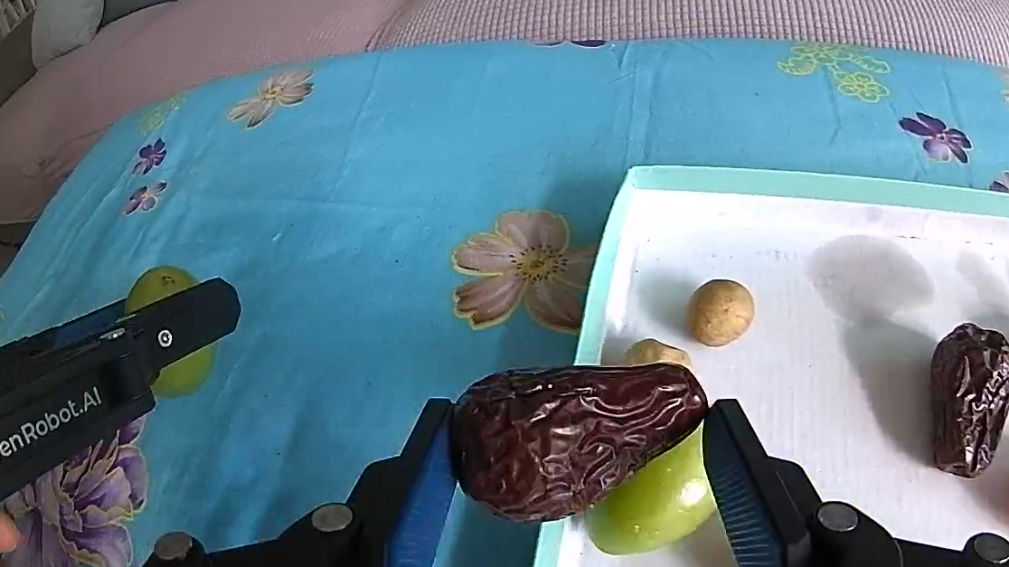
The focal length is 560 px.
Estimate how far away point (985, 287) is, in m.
0.206
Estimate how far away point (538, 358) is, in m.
0.222
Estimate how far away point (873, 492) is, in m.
0.164
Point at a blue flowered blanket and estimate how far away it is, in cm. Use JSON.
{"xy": [401, 216], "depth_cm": 28.9}
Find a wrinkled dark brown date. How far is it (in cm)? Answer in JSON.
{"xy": [542, 445], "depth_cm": 10.3}
